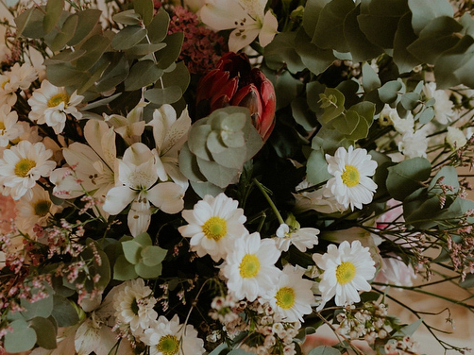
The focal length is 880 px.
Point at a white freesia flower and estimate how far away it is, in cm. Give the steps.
Position in the image: (142, 189)
Edge pixels: (140, 233), (142, 143)
Apparent size = sqrt((142 - 140)^2 + (233 - 143)^2) = 90 px
Actual size: about 5.1 cm
Depth = focal length * actual size / apparent size = 880 * 5.1 / 90 = 49.9 cm
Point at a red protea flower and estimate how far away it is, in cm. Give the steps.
Position in the image: (238, 92)
Edge pixels: (204, 75), (276, 111)
Apparent size = sqrt((276 - 204)^2 + (111 - 75)^2) = 80 px
Actual size: about 4.6 cm
Depth = focal length * actual size / apparent size = 880 * 4.6 / 80 = 50.6 cm
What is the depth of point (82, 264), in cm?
49.3
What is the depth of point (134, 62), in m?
0.525
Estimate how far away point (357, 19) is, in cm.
50.3
